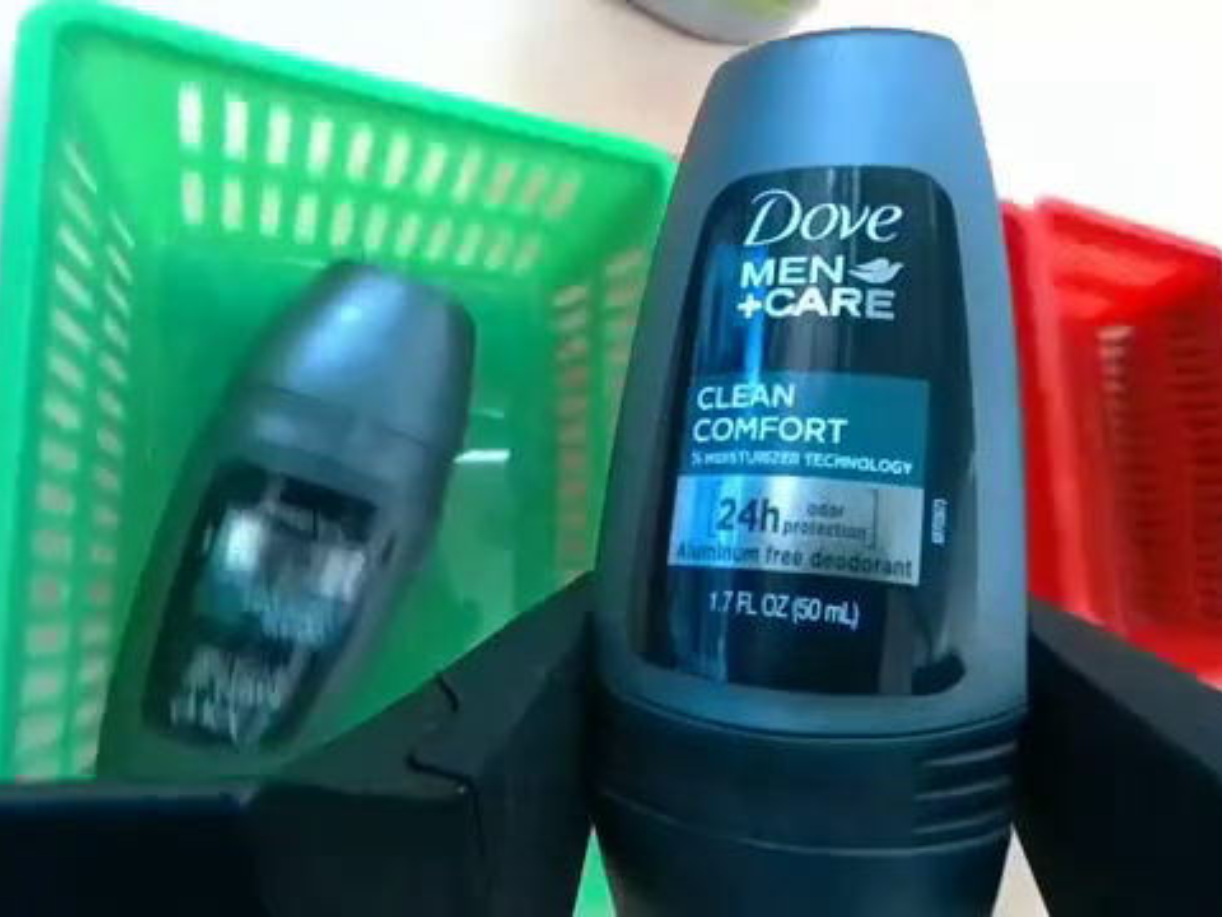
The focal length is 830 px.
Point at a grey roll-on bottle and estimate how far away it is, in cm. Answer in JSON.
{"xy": [813, 564], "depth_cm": 7.7}
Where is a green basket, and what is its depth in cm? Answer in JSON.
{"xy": [225, 164], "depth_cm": 15.8}
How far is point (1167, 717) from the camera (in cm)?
6.8
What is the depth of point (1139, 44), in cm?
39.4
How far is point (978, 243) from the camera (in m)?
0.086
